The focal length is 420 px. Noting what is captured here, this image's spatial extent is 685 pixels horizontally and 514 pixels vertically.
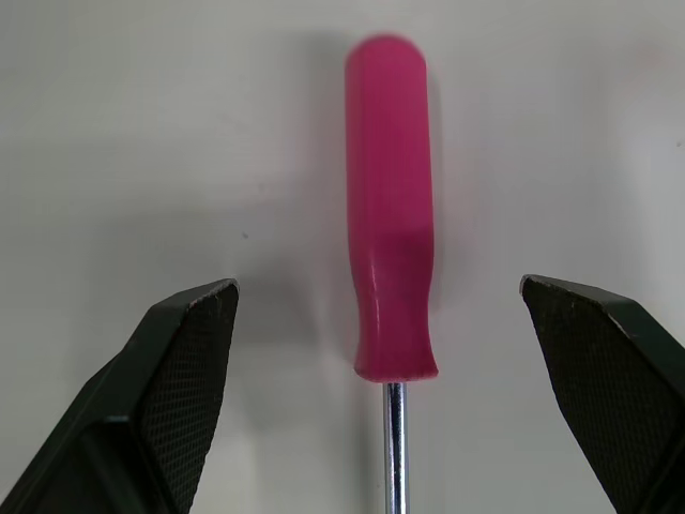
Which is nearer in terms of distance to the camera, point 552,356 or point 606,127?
point 552,356

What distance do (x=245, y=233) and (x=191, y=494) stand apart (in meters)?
0.06

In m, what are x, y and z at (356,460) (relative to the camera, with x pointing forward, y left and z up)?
(0.107, -0.004, -0.051)

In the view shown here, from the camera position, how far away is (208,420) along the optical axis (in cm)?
7.9

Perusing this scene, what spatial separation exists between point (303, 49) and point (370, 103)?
3.2cm

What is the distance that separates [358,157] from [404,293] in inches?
1.40

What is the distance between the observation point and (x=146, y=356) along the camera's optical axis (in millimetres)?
62

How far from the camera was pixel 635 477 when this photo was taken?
0.212 ft

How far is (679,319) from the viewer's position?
12.8cm

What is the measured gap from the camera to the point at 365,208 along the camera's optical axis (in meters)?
0.10

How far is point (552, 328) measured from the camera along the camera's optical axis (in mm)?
87

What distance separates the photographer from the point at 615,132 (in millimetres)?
135

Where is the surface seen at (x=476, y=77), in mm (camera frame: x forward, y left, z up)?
(127, -42, 56)

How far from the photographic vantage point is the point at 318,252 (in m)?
0.11

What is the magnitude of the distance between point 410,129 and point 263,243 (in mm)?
47

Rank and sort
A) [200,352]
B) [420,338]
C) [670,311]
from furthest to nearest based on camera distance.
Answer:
[670,311], [420,338], [200,352]

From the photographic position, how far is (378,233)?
0.10m

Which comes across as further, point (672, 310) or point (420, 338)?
point (672, 310)

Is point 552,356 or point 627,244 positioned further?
point 627,244

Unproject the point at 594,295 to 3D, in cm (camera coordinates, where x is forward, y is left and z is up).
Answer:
(7.6, -4.6, -0.6)

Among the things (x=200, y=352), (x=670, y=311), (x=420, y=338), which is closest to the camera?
(x=200, y=352)

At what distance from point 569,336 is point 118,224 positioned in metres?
0.10

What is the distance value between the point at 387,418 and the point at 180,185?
0.263 feet
